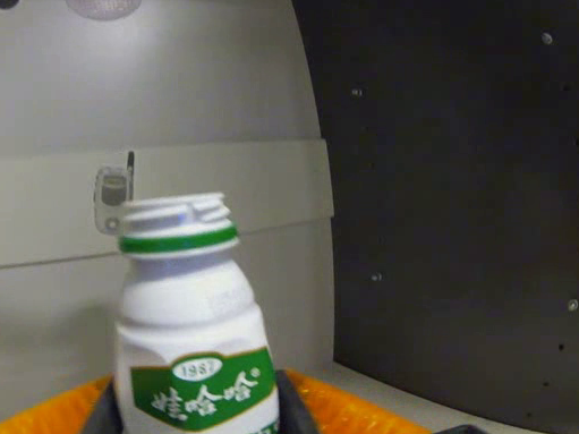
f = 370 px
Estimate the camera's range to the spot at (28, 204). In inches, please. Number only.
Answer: 7.2
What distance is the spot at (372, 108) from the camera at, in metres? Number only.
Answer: 0.268
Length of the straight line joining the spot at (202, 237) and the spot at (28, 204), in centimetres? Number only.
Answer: 15.7
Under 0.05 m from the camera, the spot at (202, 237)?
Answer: nope
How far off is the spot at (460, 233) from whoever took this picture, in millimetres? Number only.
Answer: 225
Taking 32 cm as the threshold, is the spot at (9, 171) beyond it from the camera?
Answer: nope
